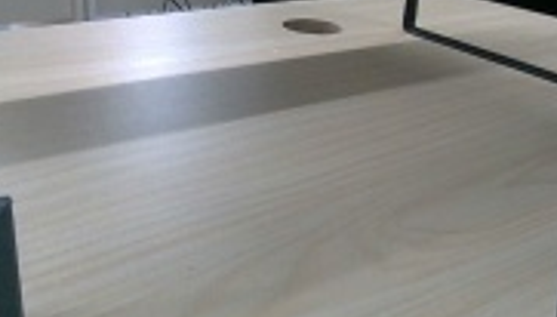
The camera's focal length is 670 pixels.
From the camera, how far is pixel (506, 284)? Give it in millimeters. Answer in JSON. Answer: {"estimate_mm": 217}
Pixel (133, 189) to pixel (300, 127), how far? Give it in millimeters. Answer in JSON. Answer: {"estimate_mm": 100}
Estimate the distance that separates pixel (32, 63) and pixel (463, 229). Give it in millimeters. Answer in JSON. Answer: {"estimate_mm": 255}
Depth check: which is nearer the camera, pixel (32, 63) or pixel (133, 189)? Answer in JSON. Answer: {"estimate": "pixel (133, 189)"}
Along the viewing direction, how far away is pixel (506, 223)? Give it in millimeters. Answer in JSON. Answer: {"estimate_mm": 255}
